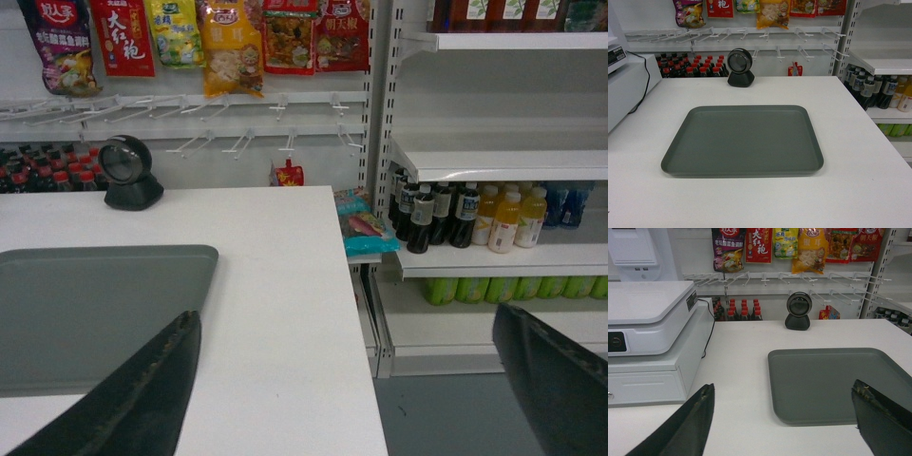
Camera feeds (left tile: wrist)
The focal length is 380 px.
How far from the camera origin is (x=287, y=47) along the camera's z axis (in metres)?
1.026

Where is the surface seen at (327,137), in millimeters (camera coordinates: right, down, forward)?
(52, -302, 1188)

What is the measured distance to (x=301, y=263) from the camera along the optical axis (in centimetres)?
55.9

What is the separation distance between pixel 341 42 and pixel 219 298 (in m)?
0.819

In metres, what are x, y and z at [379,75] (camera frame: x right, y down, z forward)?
(0.202, -0.465, 1.116)

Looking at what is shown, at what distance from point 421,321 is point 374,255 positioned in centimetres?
36.0

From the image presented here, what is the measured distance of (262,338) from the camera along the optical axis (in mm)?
432

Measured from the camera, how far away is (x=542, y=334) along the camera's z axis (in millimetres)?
86

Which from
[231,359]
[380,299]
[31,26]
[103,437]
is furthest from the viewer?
[380,299]

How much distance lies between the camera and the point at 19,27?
100.2cm

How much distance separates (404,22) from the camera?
1.046 m

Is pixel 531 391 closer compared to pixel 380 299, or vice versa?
pixel 531 391

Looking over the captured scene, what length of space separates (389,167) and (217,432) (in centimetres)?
103.5

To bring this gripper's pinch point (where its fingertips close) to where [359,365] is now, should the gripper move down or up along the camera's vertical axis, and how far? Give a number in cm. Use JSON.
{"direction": "down", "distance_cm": 11.5}

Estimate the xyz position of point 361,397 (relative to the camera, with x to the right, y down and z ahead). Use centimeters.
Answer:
(4.9, 15.7, 36.5)

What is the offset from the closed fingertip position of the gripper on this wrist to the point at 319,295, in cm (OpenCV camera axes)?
(0.1, 5.8, 39.5)

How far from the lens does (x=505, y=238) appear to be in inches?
42.11

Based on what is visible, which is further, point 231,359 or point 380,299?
point 380,299

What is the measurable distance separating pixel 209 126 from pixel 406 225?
26.01 inches

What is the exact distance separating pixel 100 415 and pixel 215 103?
1145 millimetres

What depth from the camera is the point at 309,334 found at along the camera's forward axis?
0.438 m

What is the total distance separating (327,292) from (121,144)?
0.460m

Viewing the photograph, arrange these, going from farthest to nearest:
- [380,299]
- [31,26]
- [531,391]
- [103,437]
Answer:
[380,299] → [31,26] → [531,391] → [103,437]

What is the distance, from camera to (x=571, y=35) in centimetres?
73.3

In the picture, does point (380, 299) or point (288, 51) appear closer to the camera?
point (288, 51)

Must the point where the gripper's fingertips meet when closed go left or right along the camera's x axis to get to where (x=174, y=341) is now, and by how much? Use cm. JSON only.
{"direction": "left", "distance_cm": 3.9}

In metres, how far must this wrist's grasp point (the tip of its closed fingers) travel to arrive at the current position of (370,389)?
0.305
